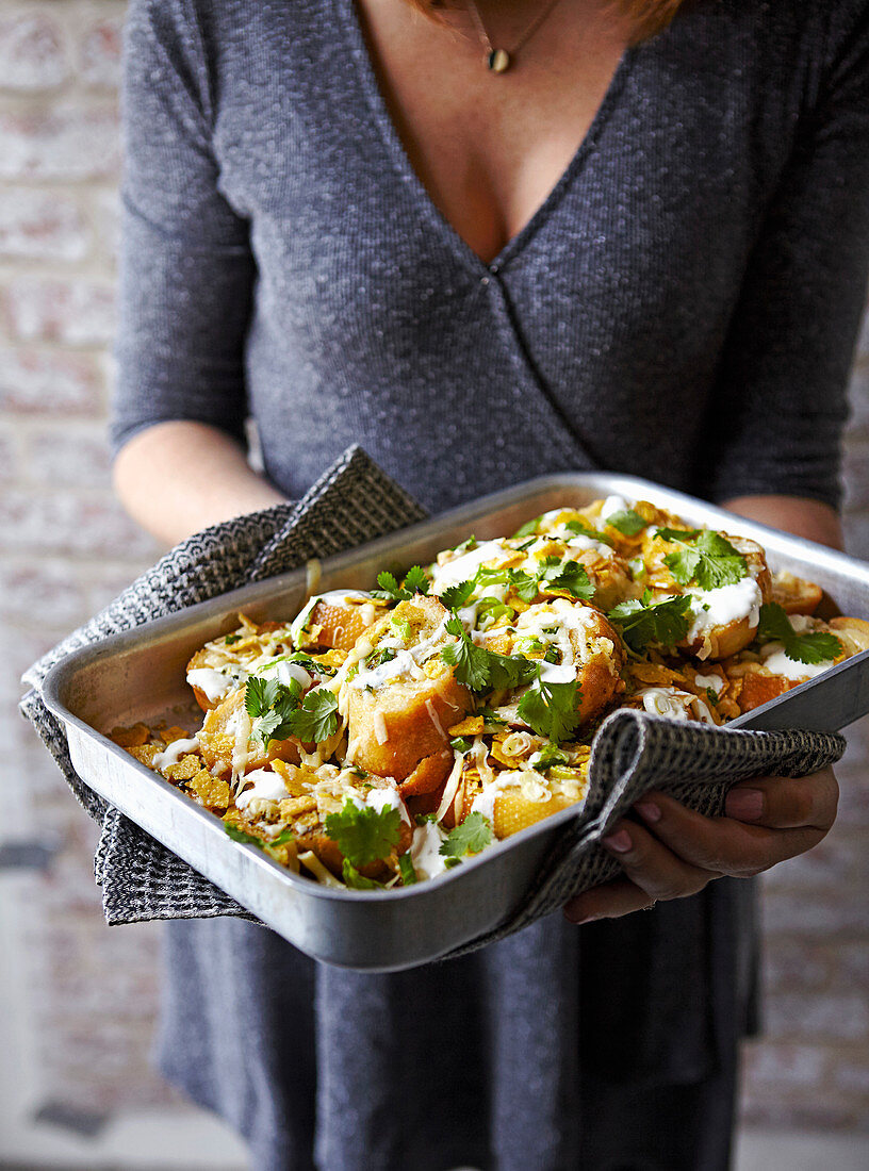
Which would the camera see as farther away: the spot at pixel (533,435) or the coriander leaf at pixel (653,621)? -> spot at pixel (533,435)
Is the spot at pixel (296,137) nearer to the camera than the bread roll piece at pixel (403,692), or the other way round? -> bread roll piece at pixel (403,692)
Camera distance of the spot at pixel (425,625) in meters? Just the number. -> 0.776
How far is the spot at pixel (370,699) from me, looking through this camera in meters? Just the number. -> 0.730
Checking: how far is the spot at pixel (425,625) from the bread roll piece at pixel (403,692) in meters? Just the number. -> 0.056
